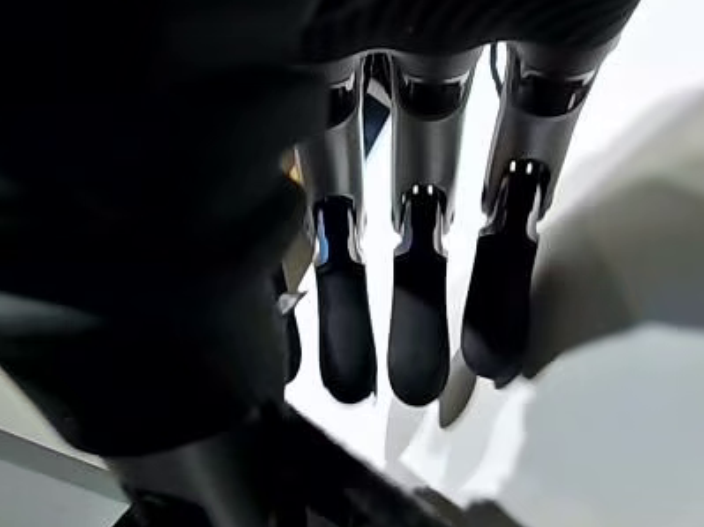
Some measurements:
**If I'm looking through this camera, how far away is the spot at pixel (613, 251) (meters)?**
I'd say 0.102 meters.

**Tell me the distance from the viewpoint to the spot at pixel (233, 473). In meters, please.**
I'd estimate 0.071 meters.

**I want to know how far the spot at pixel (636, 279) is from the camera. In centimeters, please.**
Estimated at 9.3 centimeters.

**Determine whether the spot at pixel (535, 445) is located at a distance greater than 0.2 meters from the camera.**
no

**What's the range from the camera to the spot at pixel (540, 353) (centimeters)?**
The spot at pixel (540, 353) sits about 10.8 centimeters away.

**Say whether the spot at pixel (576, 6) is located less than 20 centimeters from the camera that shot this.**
yes

